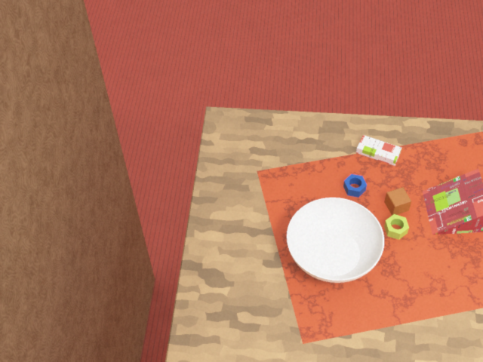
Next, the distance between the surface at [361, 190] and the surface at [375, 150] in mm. 89
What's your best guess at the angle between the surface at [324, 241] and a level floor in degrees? 0
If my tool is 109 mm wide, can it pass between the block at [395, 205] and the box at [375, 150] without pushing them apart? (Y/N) N
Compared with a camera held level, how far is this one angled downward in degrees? 54
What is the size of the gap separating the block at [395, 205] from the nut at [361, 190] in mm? 36
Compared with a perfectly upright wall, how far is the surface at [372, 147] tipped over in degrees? 90
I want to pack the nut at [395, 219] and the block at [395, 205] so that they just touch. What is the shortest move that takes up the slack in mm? 6
